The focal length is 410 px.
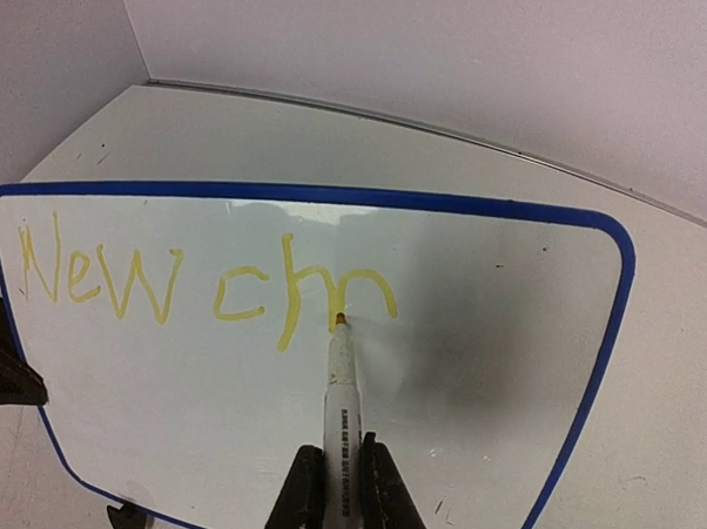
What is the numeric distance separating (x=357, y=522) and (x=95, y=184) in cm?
15.4

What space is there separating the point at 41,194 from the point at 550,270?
0.698 ft

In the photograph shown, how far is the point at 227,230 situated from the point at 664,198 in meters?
0.508

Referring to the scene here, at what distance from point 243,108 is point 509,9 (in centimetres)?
37.1

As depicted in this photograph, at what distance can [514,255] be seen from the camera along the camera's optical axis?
0.416 ft

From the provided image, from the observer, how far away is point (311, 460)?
0.084 meters

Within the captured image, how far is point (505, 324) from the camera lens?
13.4cm

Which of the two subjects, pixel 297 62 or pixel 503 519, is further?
pixel 297 62

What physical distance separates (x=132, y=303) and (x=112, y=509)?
163 millimetres

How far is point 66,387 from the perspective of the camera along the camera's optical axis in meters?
0.181

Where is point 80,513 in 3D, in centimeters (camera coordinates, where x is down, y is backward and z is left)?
(19.7, -22.5, 21.2)

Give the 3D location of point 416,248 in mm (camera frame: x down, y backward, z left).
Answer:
(-5, -131, -20)

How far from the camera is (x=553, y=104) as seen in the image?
1.309ft

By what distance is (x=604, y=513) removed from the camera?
0.694ft

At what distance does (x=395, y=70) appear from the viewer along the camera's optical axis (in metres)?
0.466

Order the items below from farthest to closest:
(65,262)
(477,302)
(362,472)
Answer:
(65,262), (477,302), (362,472)

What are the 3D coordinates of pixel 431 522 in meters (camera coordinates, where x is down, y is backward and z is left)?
(0.128, -0.170, -0.039)

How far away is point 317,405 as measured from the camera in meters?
0.156

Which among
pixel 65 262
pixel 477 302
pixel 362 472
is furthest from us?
pixel 65 262

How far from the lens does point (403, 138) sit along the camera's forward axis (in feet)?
1.497

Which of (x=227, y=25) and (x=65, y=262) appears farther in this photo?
(x=227, y=25)

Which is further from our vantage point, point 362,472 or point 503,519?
point 503,519

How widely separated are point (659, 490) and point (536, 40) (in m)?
0.432
